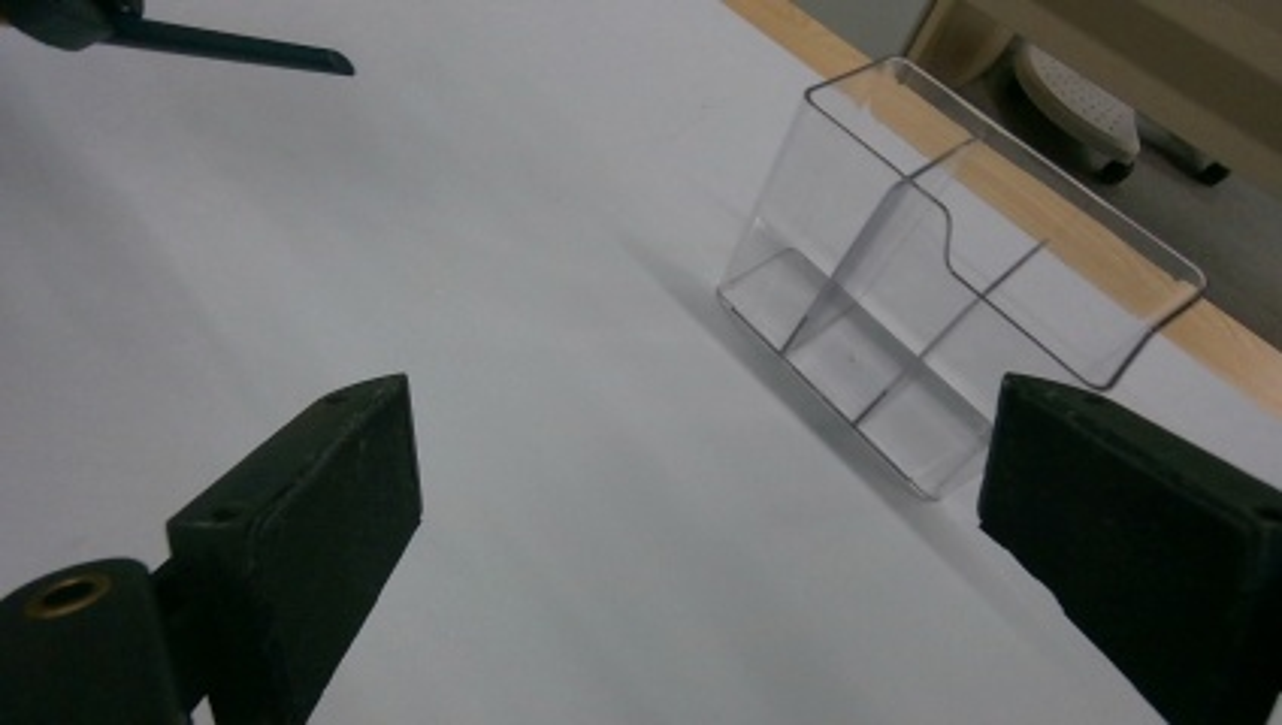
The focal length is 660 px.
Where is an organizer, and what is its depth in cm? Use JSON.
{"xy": [935, 270], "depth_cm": 20.3}
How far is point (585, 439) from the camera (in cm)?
23.8
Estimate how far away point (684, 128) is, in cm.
35.5
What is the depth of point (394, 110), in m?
0.316
